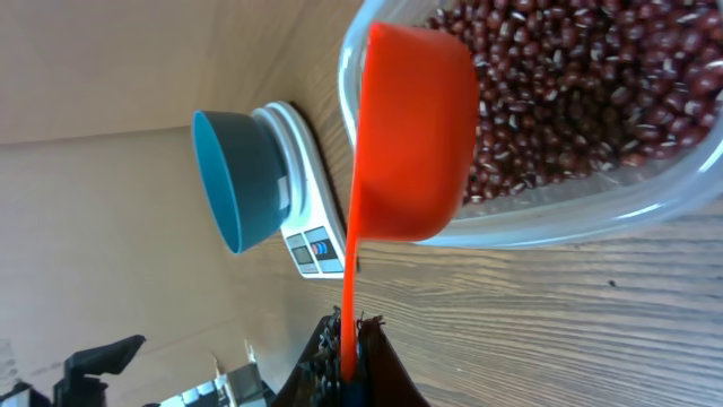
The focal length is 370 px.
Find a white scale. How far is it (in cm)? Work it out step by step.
Location: (312, 227)
Edge pixels: (269, 103), (329, 278)
Apparent size = sqrt((329 - 269)**2 + (278 - 103)**2) = 185 px
Actual size ~ 21.5 cm
Depth = focal length * actual size / apparent size = 370 * 21.5 / 185 = 43.0 cm
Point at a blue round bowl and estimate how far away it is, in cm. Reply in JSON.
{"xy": [242, 167], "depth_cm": 35.2}
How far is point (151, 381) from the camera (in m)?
0.996
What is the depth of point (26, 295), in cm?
87.3
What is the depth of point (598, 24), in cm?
13.7
